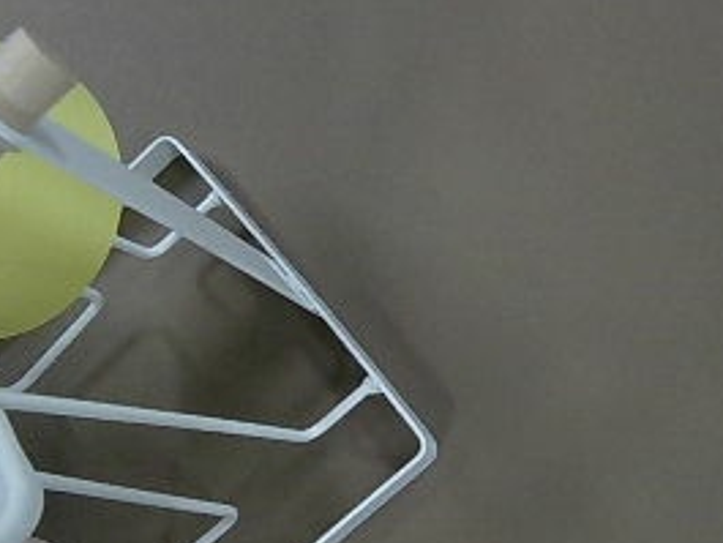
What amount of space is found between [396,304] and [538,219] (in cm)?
4.9

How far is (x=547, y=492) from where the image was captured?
14.10 inches

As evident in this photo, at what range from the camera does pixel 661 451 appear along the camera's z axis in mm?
352

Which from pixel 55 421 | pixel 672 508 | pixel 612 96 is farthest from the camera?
pixel 55 421

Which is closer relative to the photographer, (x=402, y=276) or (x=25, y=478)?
(x=25, y=478)

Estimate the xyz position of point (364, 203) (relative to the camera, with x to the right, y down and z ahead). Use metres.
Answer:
(0.001, -0.021, 0.392)

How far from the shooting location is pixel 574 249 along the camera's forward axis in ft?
1.219

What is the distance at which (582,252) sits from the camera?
0.371m

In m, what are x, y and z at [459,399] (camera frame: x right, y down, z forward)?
(0.029, 0.038, 0.371)

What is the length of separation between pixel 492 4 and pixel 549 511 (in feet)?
0.508

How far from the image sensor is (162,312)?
15.82 inches

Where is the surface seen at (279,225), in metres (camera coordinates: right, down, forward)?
(-0.025, -0.014, 0.398)

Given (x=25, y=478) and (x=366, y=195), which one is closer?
(x=25, y=478)

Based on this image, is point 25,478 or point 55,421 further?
point 55,421

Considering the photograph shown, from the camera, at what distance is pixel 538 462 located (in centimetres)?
36.1

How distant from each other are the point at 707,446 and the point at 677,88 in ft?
0.344

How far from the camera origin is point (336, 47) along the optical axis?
406 millimetres

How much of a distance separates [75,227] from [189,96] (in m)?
0.120

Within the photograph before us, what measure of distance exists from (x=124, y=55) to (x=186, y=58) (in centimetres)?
2.2

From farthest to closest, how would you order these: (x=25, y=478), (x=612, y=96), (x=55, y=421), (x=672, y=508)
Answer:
(x=55, y=421)
(x=612, y=96)
(x=672, y=508)
(x=25, y=478)

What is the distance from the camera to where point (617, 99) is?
1.239 feet

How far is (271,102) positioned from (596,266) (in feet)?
0.381

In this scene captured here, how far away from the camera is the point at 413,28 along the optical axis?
40.0 centimetres
